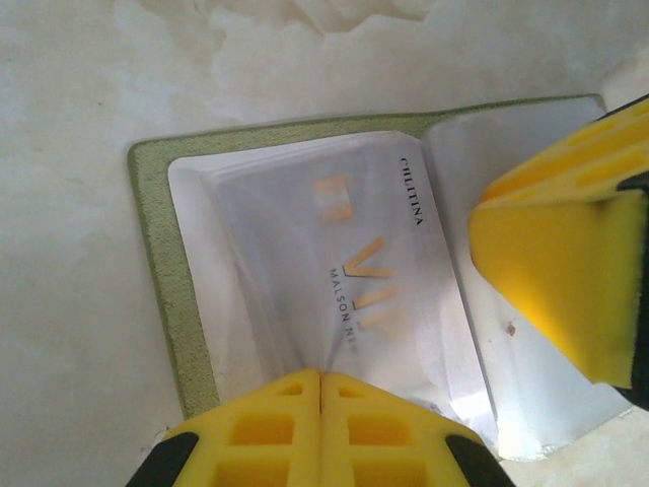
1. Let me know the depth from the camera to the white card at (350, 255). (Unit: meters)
The camera is 0.101 meters from the white card at (350, 255).
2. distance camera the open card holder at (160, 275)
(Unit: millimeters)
I'd say 91 millimeters.
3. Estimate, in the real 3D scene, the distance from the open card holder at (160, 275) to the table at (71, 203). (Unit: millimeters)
About 24 millimeters.
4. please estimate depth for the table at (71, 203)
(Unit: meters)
The table at (71, 203) sits about 0.086 meters away.
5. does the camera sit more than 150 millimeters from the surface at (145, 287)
No.
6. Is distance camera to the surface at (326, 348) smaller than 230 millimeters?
Yes.
